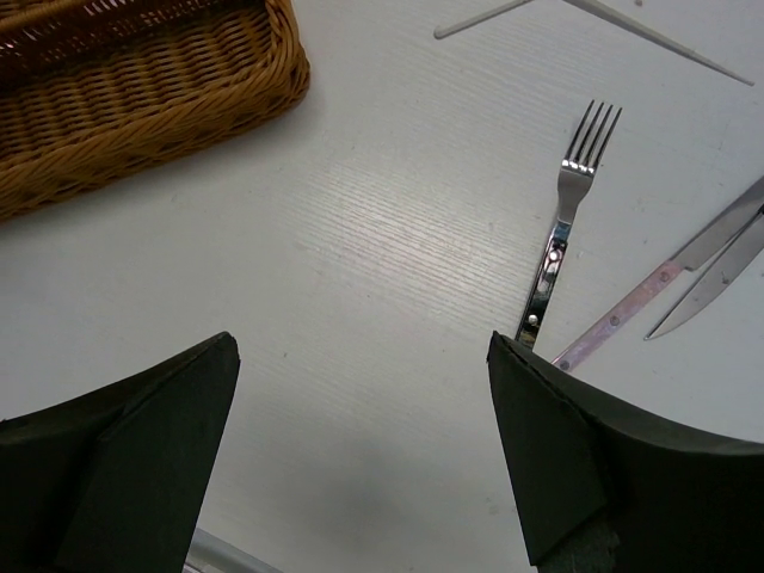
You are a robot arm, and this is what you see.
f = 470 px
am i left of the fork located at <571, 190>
Yes.
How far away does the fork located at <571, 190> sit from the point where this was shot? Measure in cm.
~33.2 cm.
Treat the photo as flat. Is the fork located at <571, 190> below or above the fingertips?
Above.
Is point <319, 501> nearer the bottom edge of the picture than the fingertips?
Yes.
